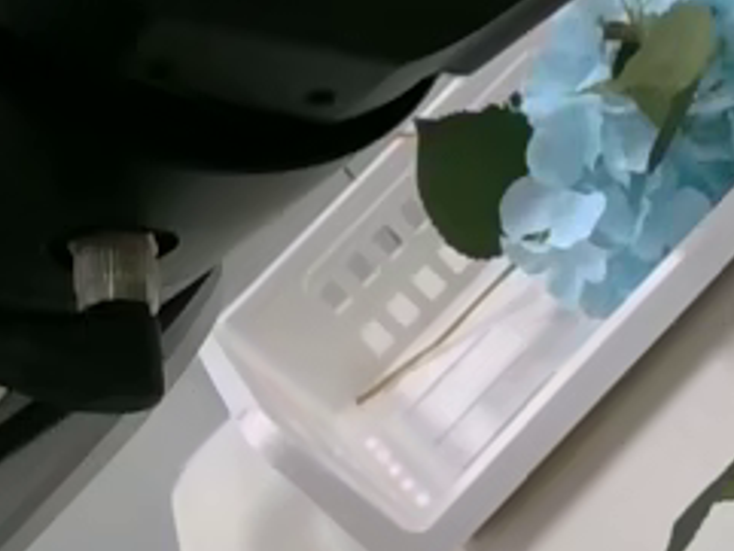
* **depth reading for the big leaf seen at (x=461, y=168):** 0.630 meters
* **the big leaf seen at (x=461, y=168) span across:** 0.050 meters
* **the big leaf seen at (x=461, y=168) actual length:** 0.078 meters
